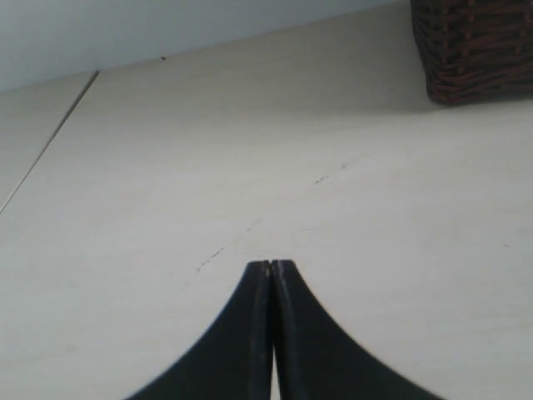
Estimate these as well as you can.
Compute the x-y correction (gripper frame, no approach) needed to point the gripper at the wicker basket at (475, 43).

Right by 17.6 centimeters, up by 5.8 centimeters.

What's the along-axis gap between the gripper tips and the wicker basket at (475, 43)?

Roughly 26.8 centimeters.

